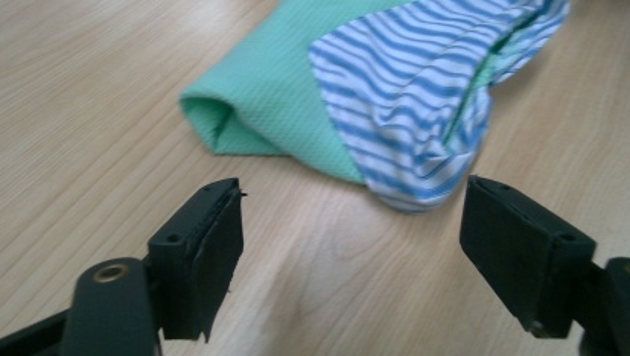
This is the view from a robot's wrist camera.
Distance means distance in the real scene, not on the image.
Question: Measure the straight-line distance from the spot at (70,187) to the spot at (291,181).
Answer: 4.4 in

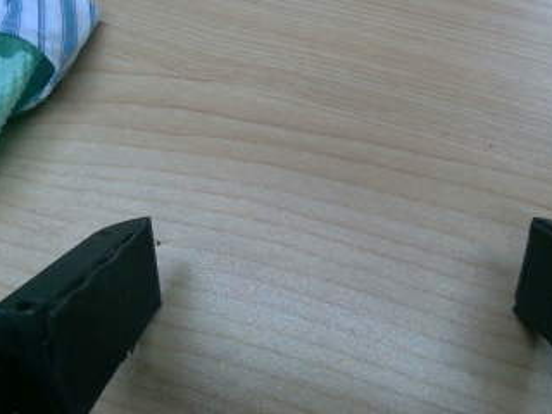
Question: Measure the straight-line distance from the spot at (206,169) to the spot at (370,45).
Answer: 3.0 in

